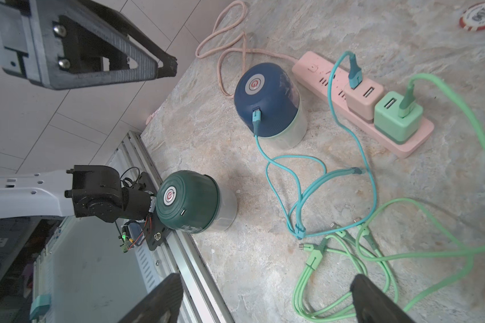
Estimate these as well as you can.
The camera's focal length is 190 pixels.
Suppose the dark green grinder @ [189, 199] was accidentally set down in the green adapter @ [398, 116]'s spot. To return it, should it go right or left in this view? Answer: Left.
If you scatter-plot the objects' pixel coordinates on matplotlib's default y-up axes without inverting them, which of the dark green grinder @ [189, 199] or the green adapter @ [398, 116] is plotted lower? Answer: The green adapter.
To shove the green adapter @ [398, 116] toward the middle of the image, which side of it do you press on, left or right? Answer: Right.
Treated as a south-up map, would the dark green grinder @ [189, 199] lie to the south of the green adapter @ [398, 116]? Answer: No.
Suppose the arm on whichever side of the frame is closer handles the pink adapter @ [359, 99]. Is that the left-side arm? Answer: No.
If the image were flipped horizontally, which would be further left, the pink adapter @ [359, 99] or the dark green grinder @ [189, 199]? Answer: The pink adapter.
